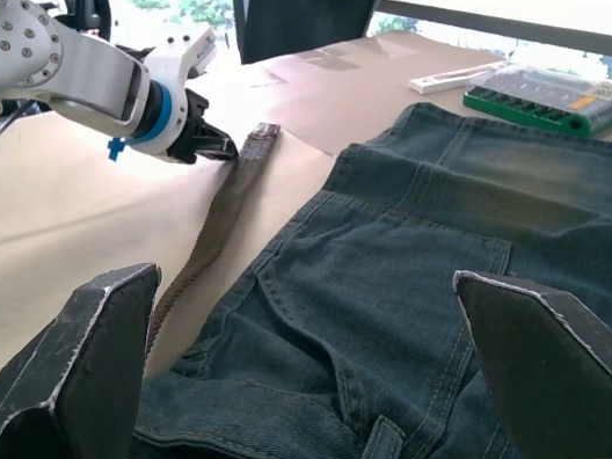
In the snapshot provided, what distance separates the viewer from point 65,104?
28.9cm

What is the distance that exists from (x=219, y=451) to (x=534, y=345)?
0.512 ft

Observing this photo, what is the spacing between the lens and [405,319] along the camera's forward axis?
27.2 centimetres

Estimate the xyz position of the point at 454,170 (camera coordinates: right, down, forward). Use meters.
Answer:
(0.140, -0.055, 0.433)

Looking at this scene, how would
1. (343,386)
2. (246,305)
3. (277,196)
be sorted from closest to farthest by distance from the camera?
(343,386), (246,305), (277,196)

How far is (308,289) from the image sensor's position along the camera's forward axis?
295 millimetres

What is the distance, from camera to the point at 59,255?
0.341m

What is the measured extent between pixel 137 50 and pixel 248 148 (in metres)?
0.156

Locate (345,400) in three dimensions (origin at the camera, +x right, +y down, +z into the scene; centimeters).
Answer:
(1.8, 8.0, 21.1)

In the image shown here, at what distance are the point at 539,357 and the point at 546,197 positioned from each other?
1.098 ft

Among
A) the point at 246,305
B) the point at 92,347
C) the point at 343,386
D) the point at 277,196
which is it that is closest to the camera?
the point at 92,347

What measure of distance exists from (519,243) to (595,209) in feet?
0.273

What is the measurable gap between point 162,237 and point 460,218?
23.7cm

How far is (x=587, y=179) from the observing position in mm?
407

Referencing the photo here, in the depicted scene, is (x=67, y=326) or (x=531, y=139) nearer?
(x=67, y=326)

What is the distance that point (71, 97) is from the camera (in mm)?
286

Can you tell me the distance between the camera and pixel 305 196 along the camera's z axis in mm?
408

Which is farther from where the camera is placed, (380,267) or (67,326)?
(380,267)

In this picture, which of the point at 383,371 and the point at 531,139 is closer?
the point at 383,371

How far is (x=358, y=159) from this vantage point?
426mm

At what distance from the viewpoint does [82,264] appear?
332 millimetres

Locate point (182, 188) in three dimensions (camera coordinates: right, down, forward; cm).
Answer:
(-11.6, -3.8, 42.2)
